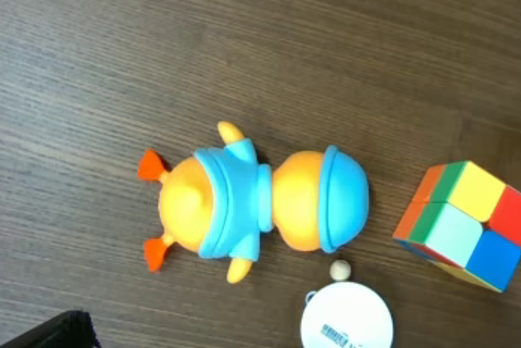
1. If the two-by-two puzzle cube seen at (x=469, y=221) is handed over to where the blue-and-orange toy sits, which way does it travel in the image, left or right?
Left.
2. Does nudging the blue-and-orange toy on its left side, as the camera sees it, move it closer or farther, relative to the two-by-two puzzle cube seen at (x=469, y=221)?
Closer.
